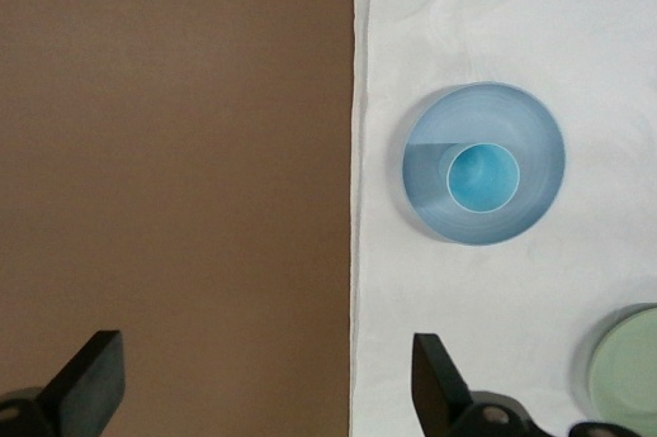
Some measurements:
Suppose a gap were cut just big enough for the cup to drop through. Could the plate at pixel (529, 139) be dropped through it?
a: yes
b: no
b

If a gripper can open just wide enough to grasp the cup, can it open wide enough to grasp the plate at pixel (529, 139)?
a: yes
b: no
b

